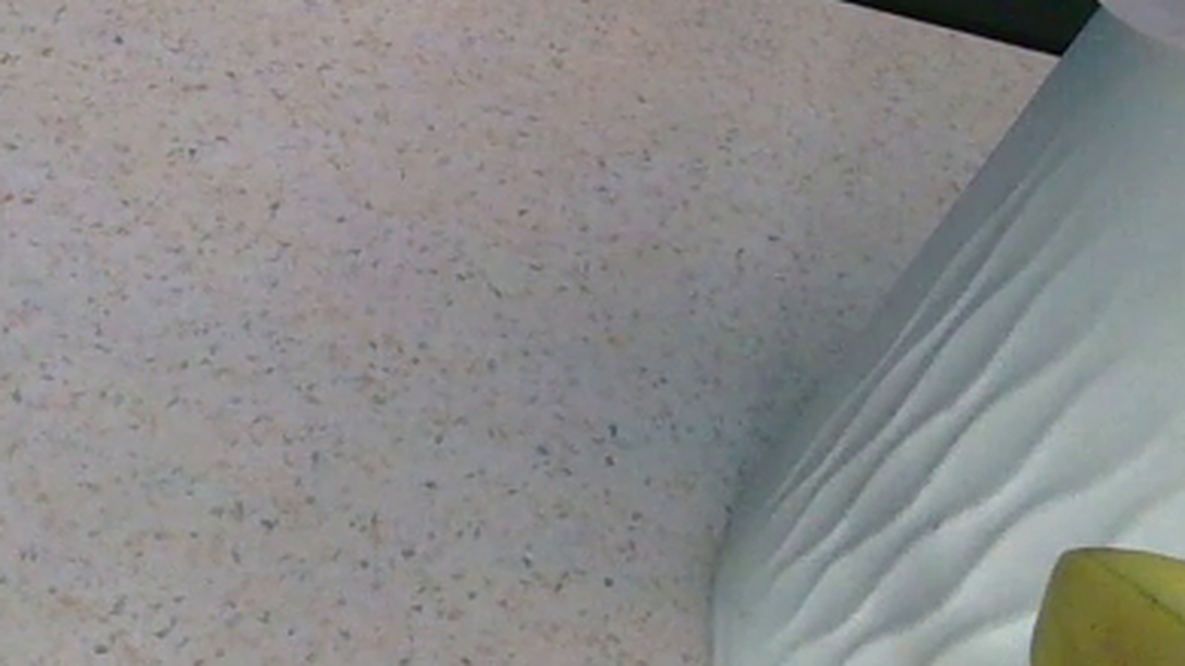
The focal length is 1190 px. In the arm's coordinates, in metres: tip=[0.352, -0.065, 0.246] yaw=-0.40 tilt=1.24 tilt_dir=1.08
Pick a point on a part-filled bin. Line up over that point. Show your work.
Part-filled bin: at (1043, 448)
Spot straight below the gripper: below the picture
Error right in the picture ≈ 0.127 m
Error up in the picture ≈ 0.072 m
Picture right, in the arm's axes = (cos(yaw), sin(yaw)) = (cos(-0.40), sin(-0.40)) = (0.921, -0.389)
Picture up, in the arm's axes = (-sin(yaw), cos(yaw)) = (0.389, 0.921)
Move = error right * picture right + error up * picture up = 0.127 * (0.921, -0.389) + 0.072 * (0.389, 0.921) = (0.145, 0.017) m
New position = tip + move = (0.352, -0.065) + (0.145, 0.017) = (0.497, -0.048) m
Length of the move = sqrt(0.145^2 + 0.017^2) = 0.146 m
Lined up before moving (within 0.02 m)? 0.146 >= 0.02, so no
